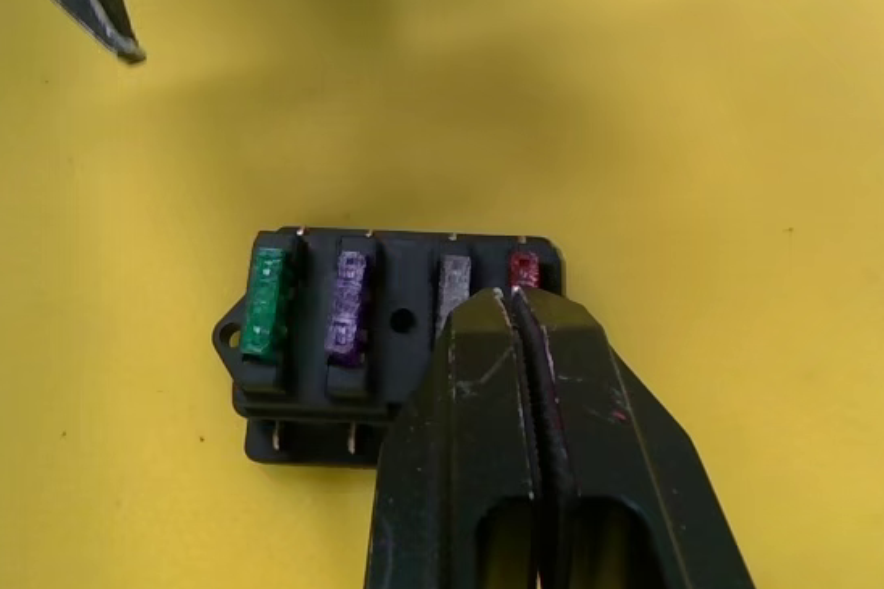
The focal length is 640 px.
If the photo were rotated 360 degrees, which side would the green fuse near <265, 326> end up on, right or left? Left.
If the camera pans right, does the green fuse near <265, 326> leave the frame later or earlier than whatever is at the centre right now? Earlier.
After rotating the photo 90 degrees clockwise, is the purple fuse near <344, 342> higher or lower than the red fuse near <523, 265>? Higher.
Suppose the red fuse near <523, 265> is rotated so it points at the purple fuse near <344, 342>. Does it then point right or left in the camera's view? Left.
